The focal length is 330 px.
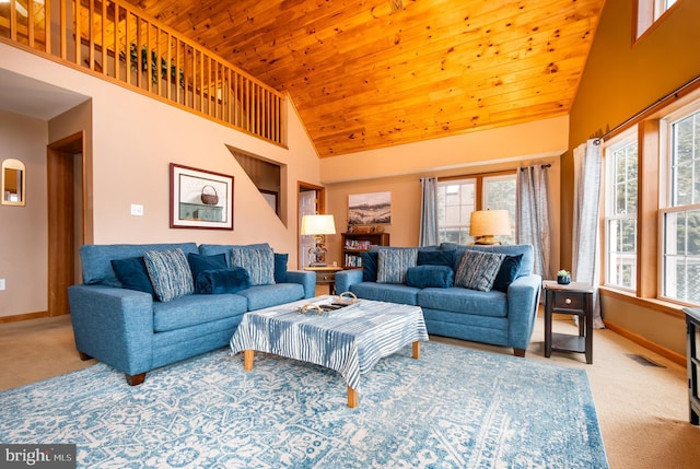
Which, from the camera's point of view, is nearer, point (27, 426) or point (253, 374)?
point (27, 426)

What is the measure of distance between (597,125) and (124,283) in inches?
192

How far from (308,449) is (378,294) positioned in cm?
206

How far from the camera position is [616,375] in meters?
2.25

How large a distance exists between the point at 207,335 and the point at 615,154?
14.8 ft

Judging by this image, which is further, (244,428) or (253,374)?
(253,374)

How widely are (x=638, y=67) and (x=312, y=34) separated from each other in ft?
11.8

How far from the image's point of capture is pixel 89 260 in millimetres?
2592

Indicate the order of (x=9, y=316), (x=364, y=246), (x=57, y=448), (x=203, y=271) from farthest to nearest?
(x=364, y=246), (x=9, y=316), (x=203, y=271), (x=57, y=448)

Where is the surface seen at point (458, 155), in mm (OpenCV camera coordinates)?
(1632, -1181, 4879)

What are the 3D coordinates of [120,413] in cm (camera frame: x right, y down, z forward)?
(-121, 95, 172)

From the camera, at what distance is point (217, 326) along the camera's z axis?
2.65 metres

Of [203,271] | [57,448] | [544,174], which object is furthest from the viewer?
[544,174]

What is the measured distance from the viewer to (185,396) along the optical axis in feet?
6.31

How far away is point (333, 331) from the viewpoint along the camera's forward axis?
1895 millimetres

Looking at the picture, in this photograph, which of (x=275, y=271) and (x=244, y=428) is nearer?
(x=244, y=428)

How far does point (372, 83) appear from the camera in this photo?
4.70 meters

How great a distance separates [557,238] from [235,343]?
14.3 feet

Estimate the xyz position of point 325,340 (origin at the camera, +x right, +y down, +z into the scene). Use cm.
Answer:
(-14, 62, 190)

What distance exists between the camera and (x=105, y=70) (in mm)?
3164

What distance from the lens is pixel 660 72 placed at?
263 centimetres

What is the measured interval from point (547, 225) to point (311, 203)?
13.6 feet

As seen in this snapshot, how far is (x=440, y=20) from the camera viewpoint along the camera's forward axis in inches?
147
